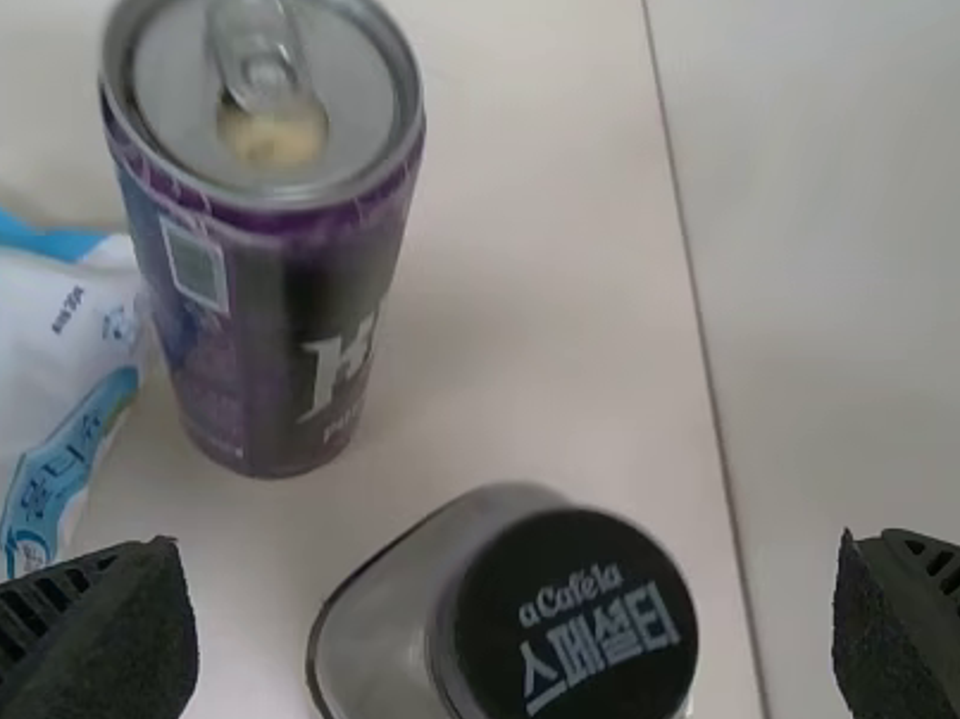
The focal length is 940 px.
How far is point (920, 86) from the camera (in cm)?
24.9
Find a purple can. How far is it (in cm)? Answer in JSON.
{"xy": [263, 115], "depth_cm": 16.2}
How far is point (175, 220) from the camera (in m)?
0.163
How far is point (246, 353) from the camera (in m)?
0.206
